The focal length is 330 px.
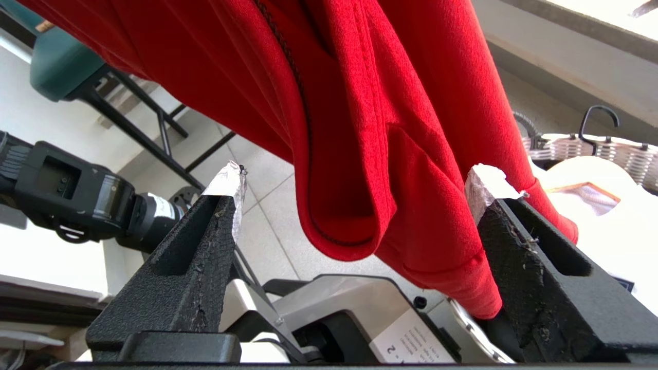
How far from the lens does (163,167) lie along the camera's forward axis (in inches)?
56.26

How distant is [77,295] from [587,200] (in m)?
1.377

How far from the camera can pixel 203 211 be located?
0.094m

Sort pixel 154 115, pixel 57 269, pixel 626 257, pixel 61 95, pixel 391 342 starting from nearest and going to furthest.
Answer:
pixel 626 257 → pixel 391 342 → pixel 61 95 → pixel 57 269 → pixel 154 115

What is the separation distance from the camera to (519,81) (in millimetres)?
938

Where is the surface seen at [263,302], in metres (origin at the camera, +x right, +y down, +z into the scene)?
(-0.094, 0.162, 0.465)

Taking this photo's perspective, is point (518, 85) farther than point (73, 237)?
Yes

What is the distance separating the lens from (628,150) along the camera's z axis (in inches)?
18.13

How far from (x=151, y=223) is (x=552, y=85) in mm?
959

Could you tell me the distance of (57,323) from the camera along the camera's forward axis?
3.618ft

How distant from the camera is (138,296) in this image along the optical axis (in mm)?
68

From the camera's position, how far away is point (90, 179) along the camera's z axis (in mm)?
412

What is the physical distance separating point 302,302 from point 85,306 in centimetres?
91.8

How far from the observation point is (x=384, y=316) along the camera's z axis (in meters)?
0.575

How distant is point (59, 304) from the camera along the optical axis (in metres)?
1.066

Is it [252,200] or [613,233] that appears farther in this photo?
[252,200]

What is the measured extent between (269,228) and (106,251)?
2.358 ft

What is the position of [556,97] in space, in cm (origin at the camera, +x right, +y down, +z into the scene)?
(59.1, -23.4, 86.5)

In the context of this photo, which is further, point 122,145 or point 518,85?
point 122,145

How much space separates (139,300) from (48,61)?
41.43 inches

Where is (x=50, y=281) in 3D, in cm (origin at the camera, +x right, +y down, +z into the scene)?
(-87.6, 29.4, 102.6)

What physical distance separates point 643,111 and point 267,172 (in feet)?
3.339

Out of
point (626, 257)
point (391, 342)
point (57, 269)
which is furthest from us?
point (57, 269)
